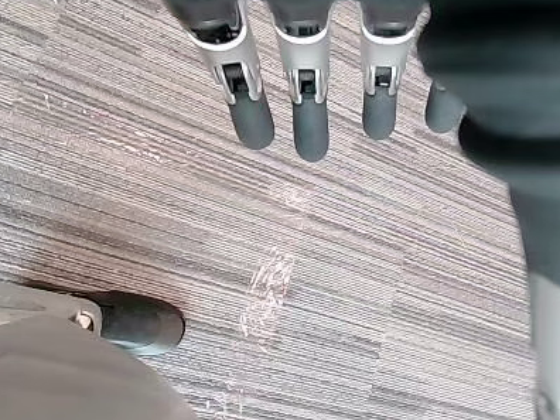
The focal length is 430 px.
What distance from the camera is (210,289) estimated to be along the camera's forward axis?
591mm

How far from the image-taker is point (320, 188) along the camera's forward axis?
0.642 m

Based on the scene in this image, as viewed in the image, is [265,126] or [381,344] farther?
[381,344]

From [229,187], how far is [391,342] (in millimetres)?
340

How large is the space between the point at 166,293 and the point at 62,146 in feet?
0.729

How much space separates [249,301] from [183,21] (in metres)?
0.532

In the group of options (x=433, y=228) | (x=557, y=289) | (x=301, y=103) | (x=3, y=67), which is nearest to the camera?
(x=557, y=289)

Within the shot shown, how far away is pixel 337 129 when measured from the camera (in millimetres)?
659

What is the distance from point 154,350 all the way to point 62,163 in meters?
0.257

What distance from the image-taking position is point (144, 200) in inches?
22.93

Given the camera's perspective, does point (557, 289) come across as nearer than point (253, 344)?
Yes

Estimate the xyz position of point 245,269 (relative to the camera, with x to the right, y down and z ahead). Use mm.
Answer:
(-46, 82, 604)

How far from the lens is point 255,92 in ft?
0.494

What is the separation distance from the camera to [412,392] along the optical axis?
2.104ft

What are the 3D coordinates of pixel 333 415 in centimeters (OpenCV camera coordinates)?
(7.8, 29.6, 61.1)

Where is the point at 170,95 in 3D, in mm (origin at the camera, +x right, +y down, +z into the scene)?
(-146, -156, 602)

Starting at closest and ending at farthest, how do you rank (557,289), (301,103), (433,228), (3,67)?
(557,289), (301,103), (3,67), (433,228)

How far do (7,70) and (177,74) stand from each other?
193 millimetres

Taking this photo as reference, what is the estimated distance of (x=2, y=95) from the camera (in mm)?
559

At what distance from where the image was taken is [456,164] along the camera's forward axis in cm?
70.6

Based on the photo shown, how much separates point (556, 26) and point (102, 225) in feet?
1.912

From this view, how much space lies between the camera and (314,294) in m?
0.625

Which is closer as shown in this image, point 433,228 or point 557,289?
point 557,289
